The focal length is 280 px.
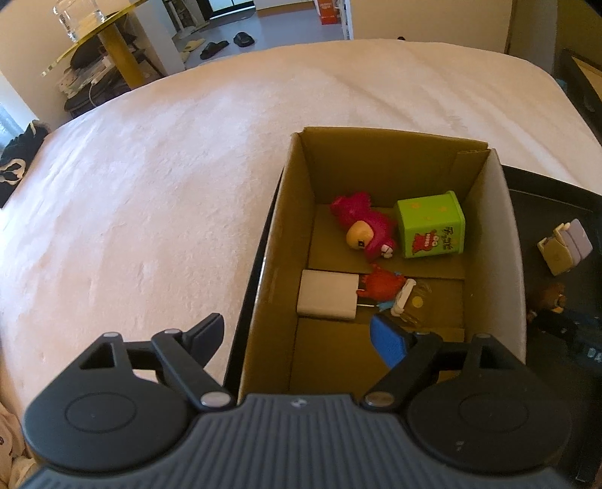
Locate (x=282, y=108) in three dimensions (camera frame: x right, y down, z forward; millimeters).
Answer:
(-23, -213, 384)

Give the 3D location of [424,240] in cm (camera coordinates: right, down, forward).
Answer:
(9.6, -0.7, 19.5)

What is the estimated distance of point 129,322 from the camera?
0.872 feet

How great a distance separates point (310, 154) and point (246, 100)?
0.941 feet

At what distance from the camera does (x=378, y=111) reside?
347 millimetres

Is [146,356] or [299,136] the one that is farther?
[299,136]

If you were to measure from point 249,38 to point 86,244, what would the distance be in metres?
1.96

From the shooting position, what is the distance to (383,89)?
0.37 meters

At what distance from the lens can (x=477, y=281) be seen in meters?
0.18

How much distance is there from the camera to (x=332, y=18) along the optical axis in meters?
1.51

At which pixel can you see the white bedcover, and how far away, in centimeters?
(150, 188), 36.2 centimeters

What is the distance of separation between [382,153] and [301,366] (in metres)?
0.18

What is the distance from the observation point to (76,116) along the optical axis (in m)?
1.03

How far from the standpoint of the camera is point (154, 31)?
3.690ft

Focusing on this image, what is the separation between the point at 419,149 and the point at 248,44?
2032 mm

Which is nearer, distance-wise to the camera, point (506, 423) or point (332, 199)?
point (506, 423)

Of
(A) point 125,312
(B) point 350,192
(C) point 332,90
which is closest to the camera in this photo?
(B) point 350,192

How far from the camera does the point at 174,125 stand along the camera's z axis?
43.3cm
